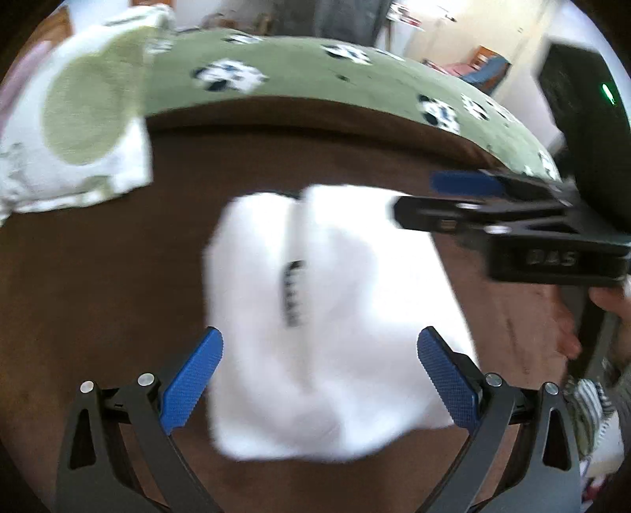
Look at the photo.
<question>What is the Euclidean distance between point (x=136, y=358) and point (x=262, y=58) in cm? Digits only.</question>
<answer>47.5</answer>
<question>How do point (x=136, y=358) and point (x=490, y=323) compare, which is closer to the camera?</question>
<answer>point (x=136, y=358)</answer>
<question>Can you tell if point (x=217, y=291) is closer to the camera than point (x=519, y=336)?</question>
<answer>Yes</answer>
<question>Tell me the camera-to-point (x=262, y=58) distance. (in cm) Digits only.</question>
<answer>29.7</answer>
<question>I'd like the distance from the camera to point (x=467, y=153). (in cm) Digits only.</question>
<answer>40.1</answer>
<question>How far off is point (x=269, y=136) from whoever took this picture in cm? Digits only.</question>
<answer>37.8</answer>
